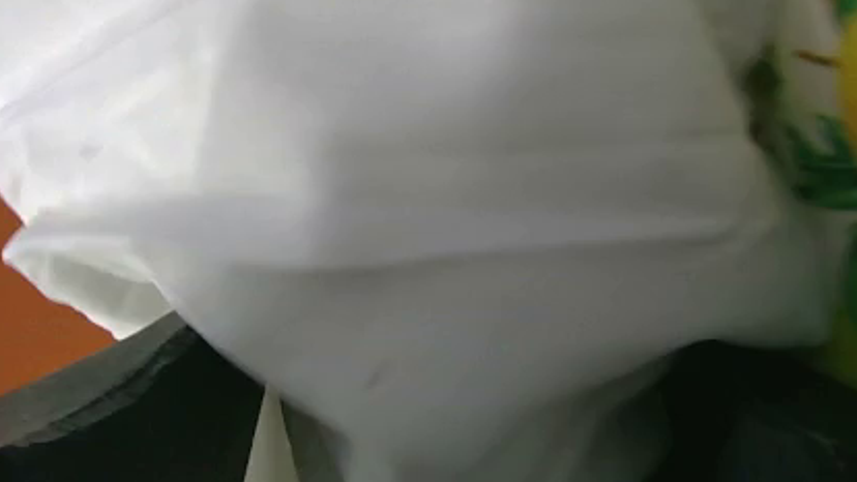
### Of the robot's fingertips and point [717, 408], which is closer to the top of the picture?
the robot's fingertips

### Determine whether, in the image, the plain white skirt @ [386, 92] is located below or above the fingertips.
above

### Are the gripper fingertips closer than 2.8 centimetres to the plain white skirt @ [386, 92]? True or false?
false

